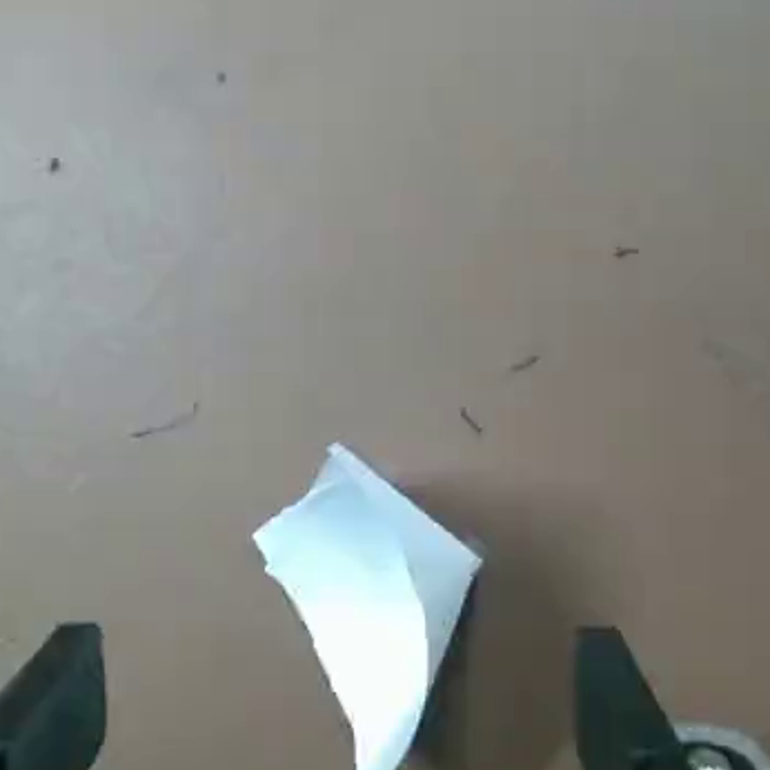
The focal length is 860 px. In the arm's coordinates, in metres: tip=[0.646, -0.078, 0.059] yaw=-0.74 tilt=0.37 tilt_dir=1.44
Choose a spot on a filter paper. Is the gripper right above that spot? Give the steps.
Filter paper: at (377, 615)
Going straight down, the gripper lands at: (380, 621)
Gap right in the image ~ -0.001 m
Gap up in the image ~ 0.001 m
Image right, in the arm's axes = (cos(yaw), sin(yaw)) = (cos(-0.74), sin(-0.74)) = (0.738, -0.674)
Image up, in the arm's axes = (-sin(yaw), cos(yaw)) = (0.674, 0.738)
Move = gap right * image right + gap up * image up = -0.001 * (0.738, -0.674) + 0.001 * (0.674, 0.738) = (0.000, 0.001) m
Goal = tip + move = (0.646, -0.078) + (0.000, 0.001) = (0.646, -0.077) m
Distance to move = sqrt(0.000**2 + 0.001**2) = 0.001 m
Lined up (within 0.02 m)? 0.001 < 0.02, so yes
